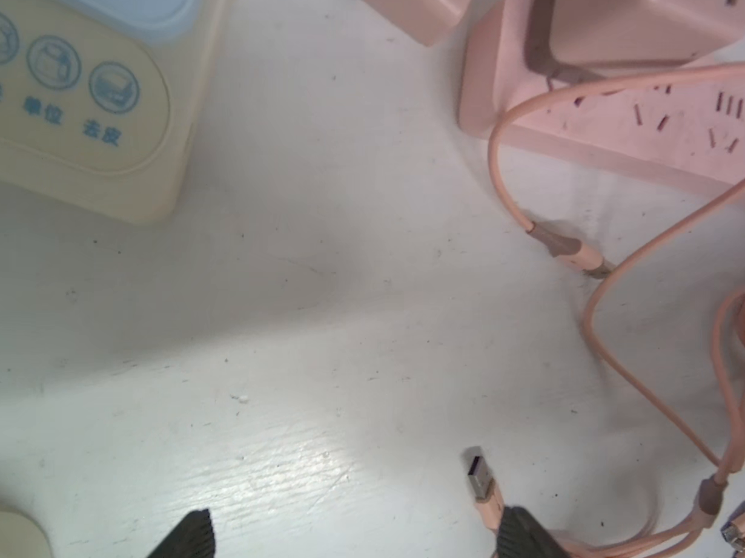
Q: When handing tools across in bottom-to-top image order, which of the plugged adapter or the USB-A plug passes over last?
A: the plugged adapter
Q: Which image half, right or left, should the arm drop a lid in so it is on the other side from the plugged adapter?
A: left
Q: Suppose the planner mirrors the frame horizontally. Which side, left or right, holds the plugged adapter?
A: left
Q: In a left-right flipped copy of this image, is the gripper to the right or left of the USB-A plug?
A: right
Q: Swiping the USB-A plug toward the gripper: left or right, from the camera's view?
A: left
